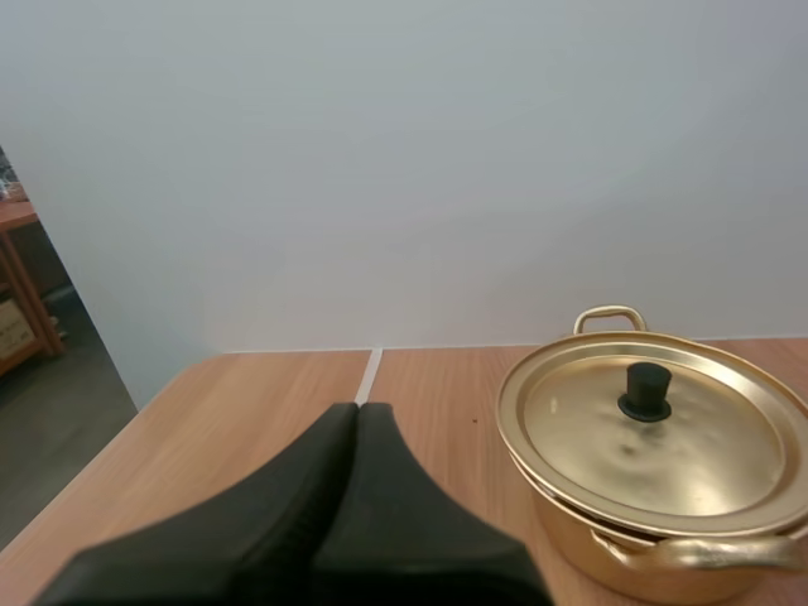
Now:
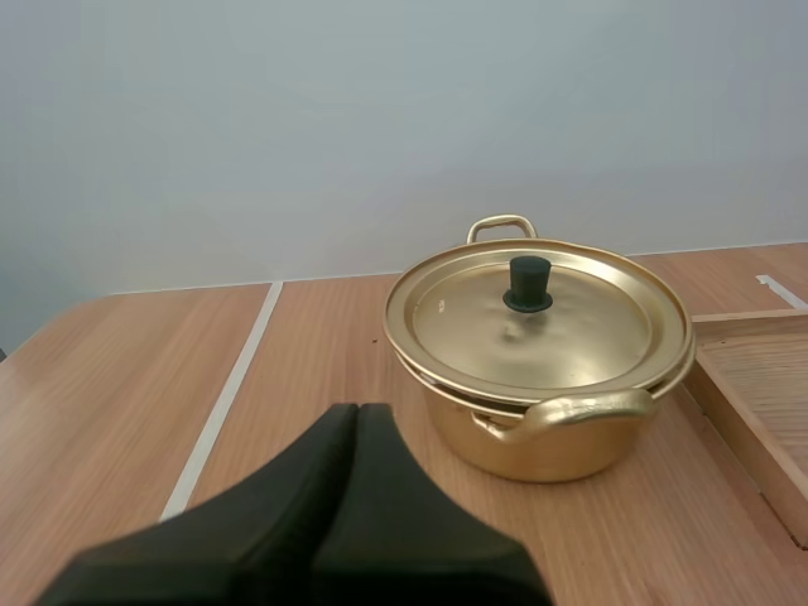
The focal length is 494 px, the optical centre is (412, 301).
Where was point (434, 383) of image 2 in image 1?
[553, 495]
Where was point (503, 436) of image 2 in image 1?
[626, 560]
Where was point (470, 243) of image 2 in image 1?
[578, 333]
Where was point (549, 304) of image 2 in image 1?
[668, 414]
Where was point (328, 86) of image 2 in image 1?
[438, 173]
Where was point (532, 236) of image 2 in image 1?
[642, 329]
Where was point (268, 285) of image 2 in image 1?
[368, 352]
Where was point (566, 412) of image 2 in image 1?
[704, 556]
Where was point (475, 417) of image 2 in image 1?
[595, 535]
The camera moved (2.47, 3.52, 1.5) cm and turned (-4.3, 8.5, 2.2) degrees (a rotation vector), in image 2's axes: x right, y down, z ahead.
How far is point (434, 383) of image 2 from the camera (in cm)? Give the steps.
Same point in image 1: (553, 495)
Lens distortion: small
Without the rotation = (553, 495) rotated by (4.3, -8.5, -2.2) degrees = (480, 444)
Parallax in y = 444 - 383 = 61 px
Pixels from centre = 444 - 301 = 143 px
Depth = (focal length * move down - pixels from centre * move ahead) / parallax = (494 * 3.52 - 143 * 1.5) / 61 = (1738.88 - 214.5) / 61 = 1524.38 / 61 = 25.0 cm
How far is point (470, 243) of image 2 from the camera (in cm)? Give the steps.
Same point in image 1: (578, 333)
Lens distortion: small
Without the rotation = (578, 333) rotated by (4.3, -8.5, -2.2) degrees = (500, 291)
Parallax in y = 291 - 243 = 48 px
Pixels from centre = 291 - 301 = -10 px
Depth = (focal length * move down - pixels from centre * move ahead) / parallax = (494 * 3.52 - (-10) * 1.5) / 48 = (1738.88 - (-15)) / 48 = 1753.88 / 48 = 36.5 cm
